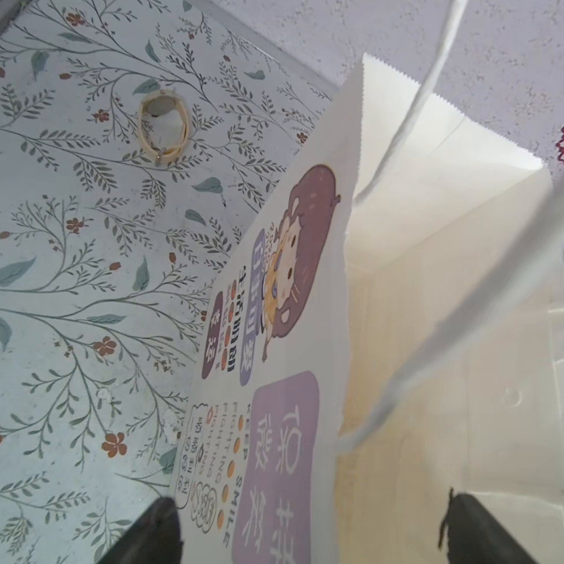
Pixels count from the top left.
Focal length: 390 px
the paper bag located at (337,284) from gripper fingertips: 2.4 inches
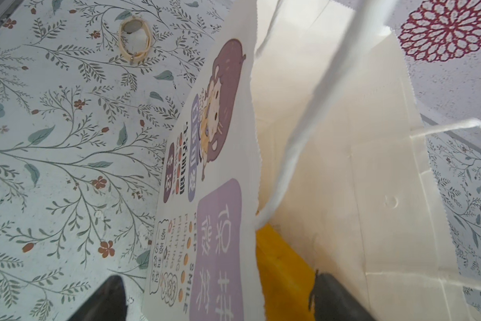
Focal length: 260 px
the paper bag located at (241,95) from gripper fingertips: 3.0 inches
